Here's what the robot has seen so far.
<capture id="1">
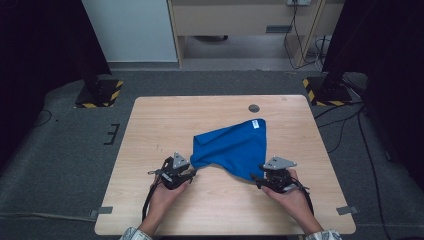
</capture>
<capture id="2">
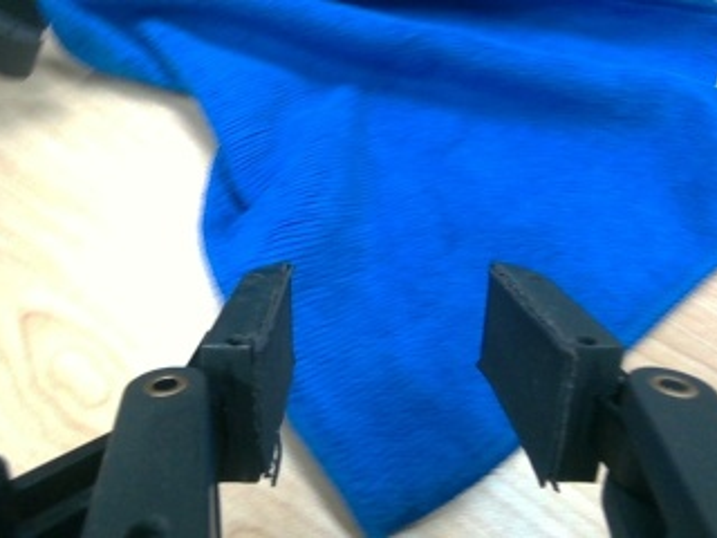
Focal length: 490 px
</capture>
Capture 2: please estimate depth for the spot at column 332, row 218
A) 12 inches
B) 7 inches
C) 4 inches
B
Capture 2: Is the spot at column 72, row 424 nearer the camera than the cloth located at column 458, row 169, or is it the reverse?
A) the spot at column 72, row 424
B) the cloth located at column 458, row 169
A
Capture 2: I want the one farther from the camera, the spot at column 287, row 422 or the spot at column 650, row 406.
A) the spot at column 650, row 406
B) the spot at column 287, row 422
B
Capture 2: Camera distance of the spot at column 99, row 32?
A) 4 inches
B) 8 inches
B
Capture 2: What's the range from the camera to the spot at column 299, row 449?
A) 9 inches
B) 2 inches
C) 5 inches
C
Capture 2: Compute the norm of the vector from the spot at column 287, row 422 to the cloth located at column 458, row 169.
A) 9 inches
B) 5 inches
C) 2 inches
B
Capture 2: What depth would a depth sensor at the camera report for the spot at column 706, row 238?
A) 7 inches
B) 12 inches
A
